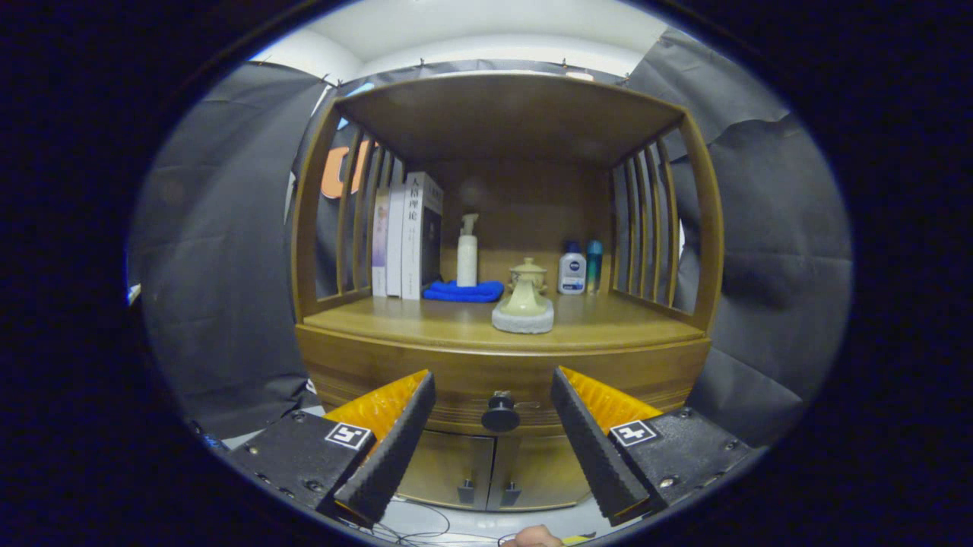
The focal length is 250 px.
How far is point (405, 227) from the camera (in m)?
0.414
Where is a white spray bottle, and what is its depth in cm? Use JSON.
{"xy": [467, 240], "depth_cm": 52.4}
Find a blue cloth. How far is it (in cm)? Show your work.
Pixel: (444, 291)
Edges: (426, 290), (502, 292)
Size in the image = sqrt((502 - 426)^2 + (292 - 290)^2) = 76 px
Physical size: about 14.2 cm
Depth = focal length * physical size / size in the image = 250 * 14.2 / 76 = 46.7 cm
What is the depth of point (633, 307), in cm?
39.0
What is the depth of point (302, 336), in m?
0.233
